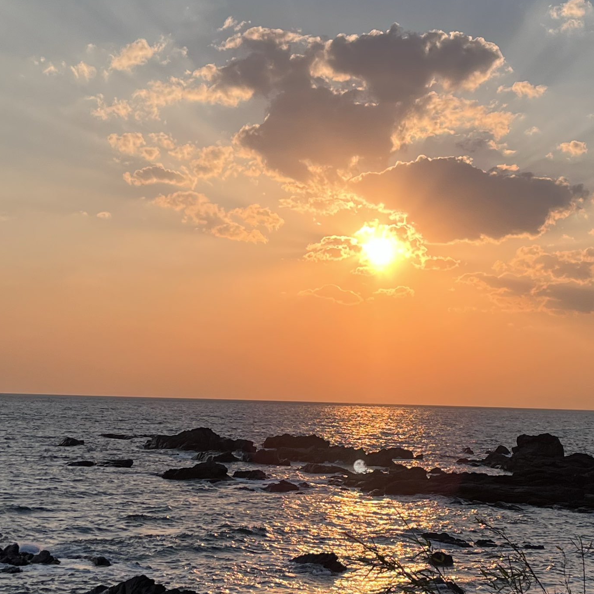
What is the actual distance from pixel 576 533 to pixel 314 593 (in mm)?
15966

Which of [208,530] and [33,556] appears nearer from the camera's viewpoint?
[33,556]

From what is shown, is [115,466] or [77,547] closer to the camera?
[77,547]

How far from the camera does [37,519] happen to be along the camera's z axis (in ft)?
106

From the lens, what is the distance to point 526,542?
28131 millimetres

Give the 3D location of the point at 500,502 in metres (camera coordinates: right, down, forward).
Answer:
(11.37, 11.51, 42.28)

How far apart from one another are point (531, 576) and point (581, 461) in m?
51.9

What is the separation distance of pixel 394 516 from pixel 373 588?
1510cm

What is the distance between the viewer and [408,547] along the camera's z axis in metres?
27.7

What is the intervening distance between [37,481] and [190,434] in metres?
32.8

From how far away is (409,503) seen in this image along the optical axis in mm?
41654

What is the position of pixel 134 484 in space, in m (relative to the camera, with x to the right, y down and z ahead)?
(-9.43, 11.09, 46.48)

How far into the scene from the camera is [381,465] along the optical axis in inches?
2411

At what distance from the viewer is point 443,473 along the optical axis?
54292mm

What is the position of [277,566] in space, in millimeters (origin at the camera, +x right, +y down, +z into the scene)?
(-610, 8526, 24306)

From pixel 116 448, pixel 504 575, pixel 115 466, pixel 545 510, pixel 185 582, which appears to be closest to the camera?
pixel 504 575

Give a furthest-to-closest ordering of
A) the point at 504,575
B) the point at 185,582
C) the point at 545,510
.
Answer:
1. the point at 545,510
2. the point at 185,582
3. the point at 504,575

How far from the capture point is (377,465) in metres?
61.9

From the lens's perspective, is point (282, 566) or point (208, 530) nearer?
point (282, 566)

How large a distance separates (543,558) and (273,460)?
1681 inches

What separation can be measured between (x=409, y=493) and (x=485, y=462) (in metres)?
25.1

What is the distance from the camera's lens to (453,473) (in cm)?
5300

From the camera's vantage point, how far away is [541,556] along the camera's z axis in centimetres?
2555
